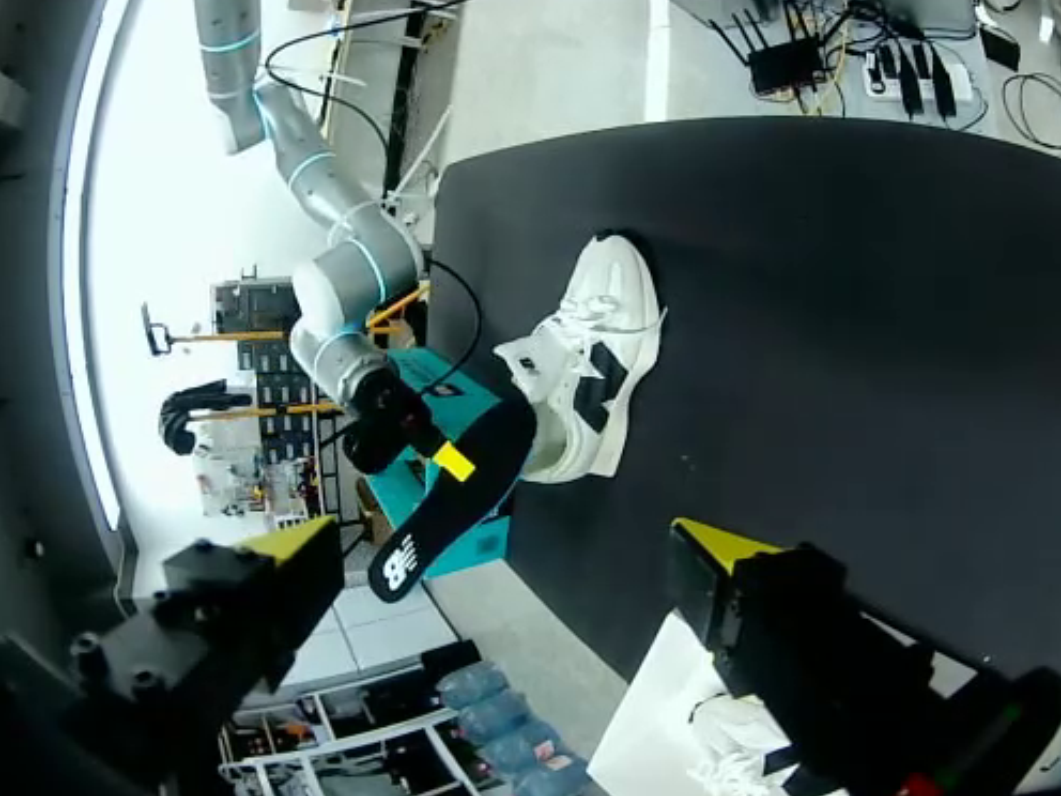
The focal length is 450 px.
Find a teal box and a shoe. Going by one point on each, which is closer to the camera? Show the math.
Teal box: at (458, 401), depth ≈ 71.0 cm
Shoe: at (582, 362), depth ≈ 45.4 cm
Compare the depths: 45.4 < 71.0
Closer: shoe
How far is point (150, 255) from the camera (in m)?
2.395
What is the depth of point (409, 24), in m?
2.812
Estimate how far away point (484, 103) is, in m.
2.137
